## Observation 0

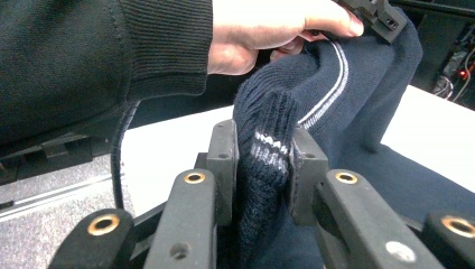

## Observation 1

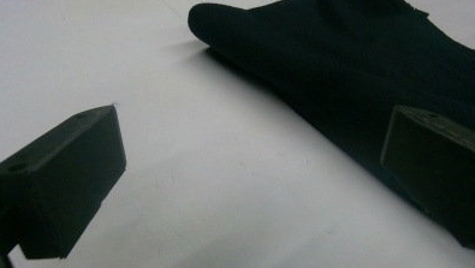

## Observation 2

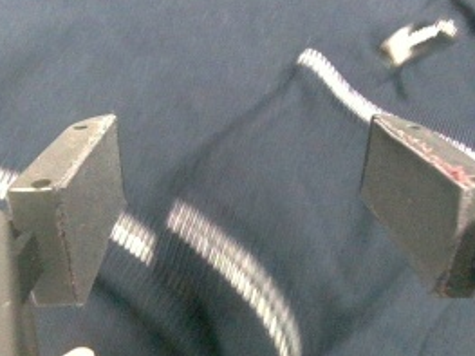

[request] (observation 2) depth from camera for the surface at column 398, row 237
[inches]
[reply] 3.8 inches
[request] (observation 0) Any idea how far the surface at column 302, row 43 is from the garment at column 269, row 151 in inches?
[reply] 6.5 inches
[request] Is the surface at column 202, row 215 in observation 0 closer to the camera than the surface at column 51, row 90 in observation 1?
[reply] yes
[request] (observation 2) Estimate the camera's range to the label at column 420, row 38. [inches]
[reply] 9.4 inches
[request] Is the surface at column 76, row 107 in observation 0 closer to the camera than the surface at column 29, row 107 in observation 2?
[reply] yes
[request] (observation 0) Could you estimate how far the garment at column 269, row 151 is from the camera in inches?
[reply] 3.5 inches
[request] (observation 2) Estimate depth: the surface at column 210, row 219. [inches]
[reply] 6.0 inches
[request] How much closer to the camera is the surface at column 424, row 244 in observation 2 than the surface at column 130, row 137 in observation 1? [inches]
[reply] 3.1 inches
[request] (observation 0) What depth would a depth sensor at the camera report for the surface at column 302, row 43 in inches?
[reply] 8.6 inches
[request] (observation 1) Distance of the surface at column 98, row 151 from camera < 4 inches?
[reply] yes
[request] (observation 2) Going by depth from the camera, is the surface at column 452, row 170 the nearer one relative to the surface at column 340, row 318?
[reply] yes
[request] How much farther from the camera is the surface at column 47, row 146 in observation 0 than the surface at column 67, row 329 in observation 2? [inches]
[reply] 41.3 inches
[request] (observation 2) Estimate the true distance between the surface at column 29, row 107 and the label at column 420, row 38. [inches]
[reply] 8.6 inches
